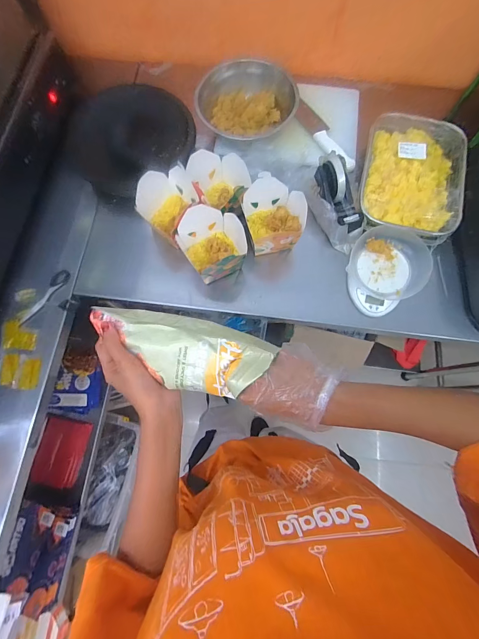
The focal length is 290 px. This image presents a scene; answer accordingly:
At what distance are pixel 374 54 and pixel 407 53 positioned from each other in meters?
0.077

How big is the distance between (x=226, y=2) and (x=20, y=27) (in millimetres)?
503

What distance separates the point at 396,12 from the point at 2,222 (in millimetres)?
1003

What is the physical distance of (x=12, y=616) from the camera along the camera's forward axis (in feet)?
1.750

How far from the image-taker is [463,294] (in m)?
0.620

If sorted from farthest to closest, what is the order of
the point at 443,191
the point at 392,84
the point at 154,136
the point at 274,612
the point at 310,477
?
the point at 392,84 → the point at 154,136 → the point at 443,191 → the point at 310,477 → the point at 274,612

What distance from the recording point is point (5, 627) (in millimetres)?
519

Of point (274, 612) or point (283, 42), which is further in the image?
point (283, 42)

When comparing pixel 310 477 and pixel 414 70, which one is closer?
pixel 310 477

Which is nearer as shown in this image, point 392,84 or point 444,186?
point 444,186

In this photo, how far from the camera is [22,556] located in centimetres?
77.1

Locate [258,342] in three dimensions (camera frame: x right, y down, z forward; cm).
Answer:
(2.1, 2.5, 32.2)

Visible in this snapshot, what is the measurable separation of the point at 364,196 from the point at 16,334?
816 millimetres

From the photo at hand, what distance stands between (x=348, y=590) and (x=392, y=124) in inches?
34.59

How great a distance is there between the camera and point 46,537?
772 millimetres

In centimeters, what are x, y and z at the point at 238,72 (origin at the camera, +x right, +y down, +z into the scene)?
(-0.2, -57.6, 67.3)

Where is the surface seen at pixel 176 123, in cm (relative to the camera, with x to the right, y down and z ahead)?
(-14.9, -46.8, 68.8)

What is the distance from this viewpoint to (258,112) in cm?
71.6

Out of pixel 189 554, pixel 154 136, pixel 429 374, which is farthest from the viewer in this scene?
pixel 429 374

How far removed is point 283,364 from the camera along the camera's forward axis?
0.300 meters

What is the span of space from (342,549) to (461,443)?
16.7cm

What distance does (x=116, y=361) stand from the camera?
0.317 m

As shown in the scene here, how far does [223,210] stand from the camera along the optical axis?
0.591m
